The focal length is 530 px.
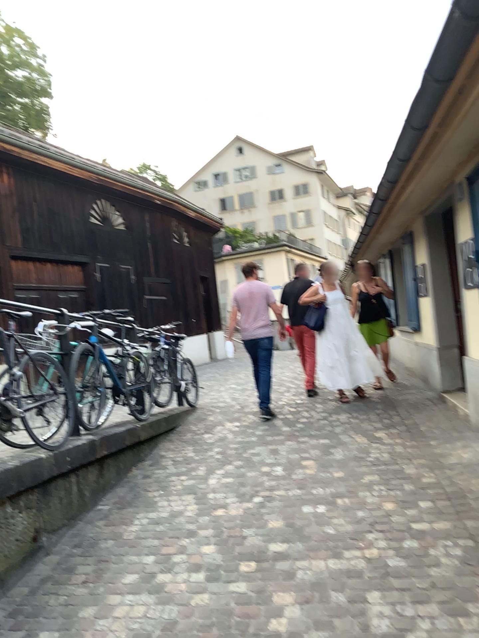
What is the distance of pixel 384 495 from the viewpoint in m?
3.56

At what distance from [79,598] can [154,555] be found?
0.49m

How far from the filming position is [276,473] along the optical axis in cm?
423

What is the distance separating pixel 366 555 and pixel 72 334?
106 inches

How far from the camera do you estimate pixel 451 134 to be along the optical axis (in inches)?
134

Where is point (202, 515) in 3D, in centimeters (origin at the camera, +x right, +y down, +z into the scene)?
(-26, 134, 358)

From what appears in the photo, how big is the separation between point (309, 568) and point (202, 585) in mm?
559

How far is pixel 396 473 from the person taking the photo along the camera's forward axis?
393cm

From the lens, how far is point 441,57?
8.63 ft

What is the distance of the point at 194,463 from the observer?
4695 mm

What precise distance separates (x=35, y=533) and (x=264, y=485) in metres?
1.62

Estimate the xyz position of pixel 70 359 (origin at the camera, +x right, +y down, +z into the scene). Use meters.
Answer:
(-1.32, 0.32, 4.12)

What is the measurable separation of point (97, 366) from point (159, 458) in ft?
3.43

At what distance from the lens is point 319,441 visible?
496 cm

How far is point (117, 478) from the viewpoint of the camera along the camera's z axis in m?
4.45

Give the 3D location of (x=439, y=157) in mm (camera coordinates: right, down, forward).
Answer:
(1489, -1201, 3996)

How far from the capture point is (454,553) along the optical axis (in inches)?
109

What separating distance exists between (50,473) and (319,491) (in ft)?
6.00
